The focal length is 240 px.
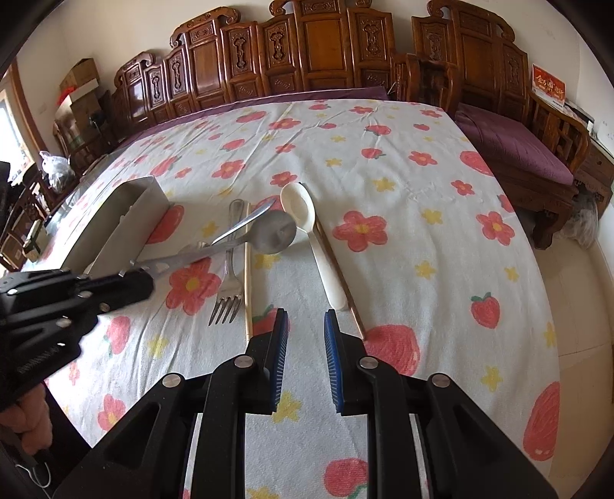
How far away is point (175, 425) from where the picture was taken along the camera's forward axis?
4.9cm

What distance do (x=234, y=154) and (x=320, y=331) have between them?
341 millimetres

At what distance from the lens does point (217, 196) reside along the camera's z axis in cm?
30.6

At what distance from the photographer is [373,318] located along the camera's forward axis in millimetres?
176

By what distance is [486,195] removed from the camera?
242mm

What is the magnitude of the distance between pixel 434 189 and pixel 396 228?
0.306 ft

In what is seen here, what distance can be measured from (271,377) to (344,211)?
0.21 metres

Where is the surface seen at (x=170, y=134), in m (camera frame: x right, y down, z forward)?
(-0.423, -0.389, 0.577)

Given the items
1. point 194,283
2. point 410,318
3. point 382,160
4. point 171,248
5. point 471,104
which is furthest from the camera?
point 471,104

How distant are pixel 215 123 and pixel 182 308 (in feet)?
1.78

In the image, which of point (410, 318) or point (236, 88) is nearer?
point (410, 318)

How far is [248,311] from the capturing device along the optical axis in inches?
7.70

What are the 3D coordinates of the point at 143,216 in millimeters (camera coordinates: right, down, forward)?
(-220, -58, 262)

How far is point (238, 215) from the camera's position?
27.2cm

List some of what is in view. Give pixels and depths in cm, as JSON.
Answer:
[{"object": "white spoon", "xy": [307, 230], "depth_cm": 24.0}, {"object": "tablecloth", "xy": [421, 230], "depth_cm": 22.2}, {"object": "pale chopstick", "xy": [247, 269], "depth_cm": 22.2}, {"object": "fork", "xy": [228, 284], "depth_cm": 21.5}, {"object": "large metal spoon", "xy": [274, 232], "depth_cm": 22.9}, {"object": "darker chopstick", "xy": [341, 269], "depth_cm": 20.8}]

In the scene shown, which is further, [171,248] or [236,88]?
[236,88]

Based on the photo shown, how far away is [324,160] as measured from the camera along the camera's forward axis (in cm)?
32.0

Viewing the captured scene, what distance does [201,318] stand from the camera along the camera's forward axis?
19.7cm
